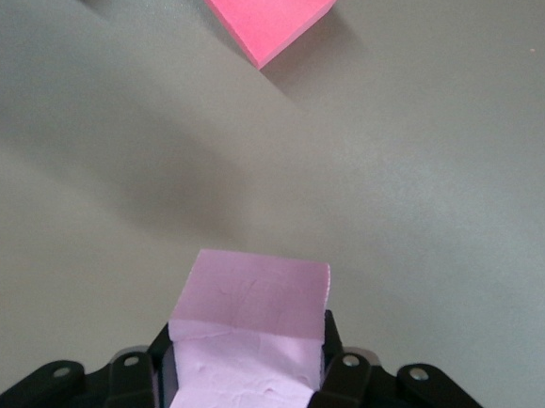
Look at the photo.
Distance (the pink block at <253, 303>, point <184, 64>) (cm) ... 18.5
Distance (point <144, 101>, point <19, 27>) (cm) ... 9.3
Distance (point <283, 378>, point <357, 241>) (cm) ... 17.7
